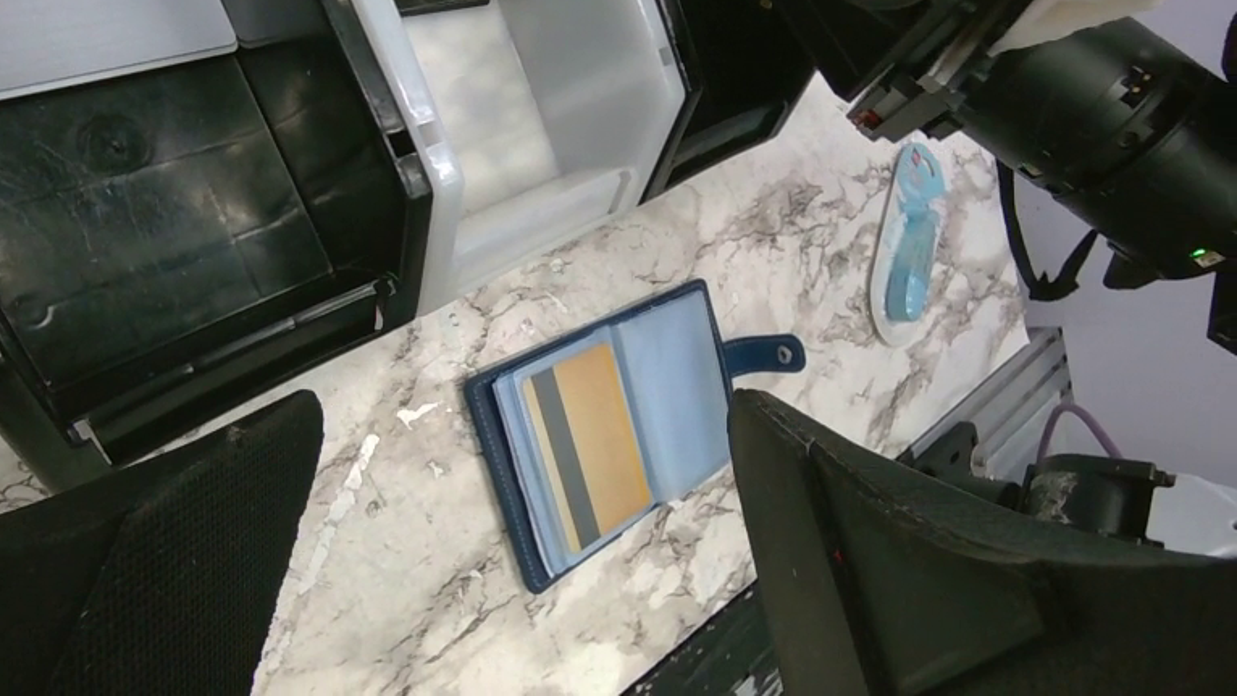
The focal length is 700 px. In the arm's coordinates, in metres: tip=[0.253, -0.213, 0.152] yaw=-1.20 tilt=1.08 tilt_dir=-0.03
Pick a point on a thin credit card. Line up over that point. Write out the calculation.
Thin credit card: at (574, 393)
Going straight down, the gripper lands at: (311, 389)
Offset right in the image ≈ 0.118 m
Offset up in the image ≈ -0.003 m
Image right, in the arm's axes = (cos(yaw), sin(yaw)) = (cos(-1.20), sin(-1.20)) = (0.362, -0.932)
Image up, in the arm's axes = (-sin(yaw), cos(yaw)) = (0.932, 0.362)
Move = offset right × image right + offset up × image up = 0.118 × (0.362, -0.932) + (-0.003) × (0.932, 0.362) = (0.040, -0.111) m
New position = tip + move = (0.253, -0.213) + (0.040, -0.111) = (0.293, -0.324) m
Length of the move = √(0.040² + (-0.111)²) = 0.118 m
Lined up to begin with (within 0.02 m)? 0.118 ≥ 0.02, so no
